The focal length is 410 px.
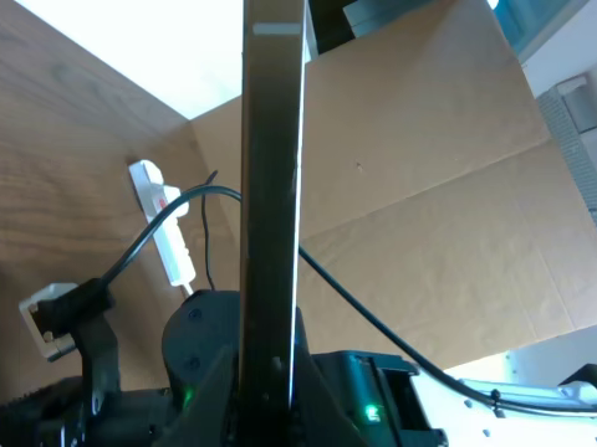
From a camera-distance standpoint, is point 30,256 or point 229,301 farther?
point 30,256

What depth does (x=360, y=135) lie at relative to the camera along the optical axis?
987 millimetres

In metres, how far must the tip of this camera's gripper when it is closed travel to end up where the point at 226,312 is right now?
0.104

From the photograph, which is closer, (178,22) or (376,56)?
(178,22)

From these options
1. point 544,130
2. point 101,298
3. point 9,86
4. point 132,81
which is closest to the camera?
point 101,298

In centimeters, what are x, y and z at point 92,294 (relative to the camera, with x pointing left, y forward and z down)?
(12.9, 24.2, 4.5)

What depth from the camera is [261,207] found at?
0.228ft

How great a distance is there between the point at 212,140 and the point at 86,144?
53.5 centimetres

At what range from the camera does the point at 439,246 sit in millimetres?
962

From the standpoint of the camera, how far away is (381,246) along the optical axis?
98.5 centimetres

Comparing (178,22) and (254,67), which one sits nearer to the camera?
(254,67)

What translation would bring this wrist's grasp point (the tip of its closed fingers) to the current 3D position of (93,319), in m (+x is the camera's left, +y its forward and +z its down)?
(0.117, 0.143, 0.026)

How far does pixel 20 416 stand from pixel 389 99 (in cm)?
94.2

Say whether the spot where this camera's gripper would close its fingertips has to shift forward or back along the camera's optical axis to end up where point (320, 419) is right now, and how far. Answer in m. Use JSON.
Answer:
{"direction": "back", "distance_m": 0.032}

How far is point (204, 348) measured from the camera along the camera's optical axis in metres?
0.179

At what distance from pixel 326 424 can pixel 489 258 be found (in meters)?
0.978

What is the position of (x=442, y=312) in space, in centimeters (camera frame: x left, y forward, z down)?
(-32.8, 96.0, 20.5)

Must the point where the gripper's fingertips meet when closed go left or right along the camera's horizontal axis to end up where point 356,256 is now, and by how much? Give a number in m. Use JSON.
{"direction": "right", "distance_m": 0.147}

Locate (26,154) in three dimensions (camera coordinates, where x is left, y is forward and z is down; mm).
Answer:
(290, 405, -74)

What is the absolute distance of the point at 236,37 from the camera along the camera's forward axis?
0.779 meters

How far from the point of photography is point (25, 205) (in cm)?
37.6

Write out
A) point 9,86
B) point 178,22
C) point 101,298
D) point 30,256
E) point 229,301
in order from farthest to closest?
point 178,22 > point 9,86 > point 30,256 > point 101,298 > point 229,301

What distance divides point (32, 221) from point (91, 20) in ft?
1.183

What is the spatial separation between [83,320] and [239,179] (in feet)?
2.728

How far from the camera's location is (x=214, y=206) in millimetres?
987

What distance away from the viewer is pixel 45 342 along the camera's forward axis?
21.4 centimetres

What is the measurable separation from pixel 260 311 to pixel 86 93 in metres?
0.628
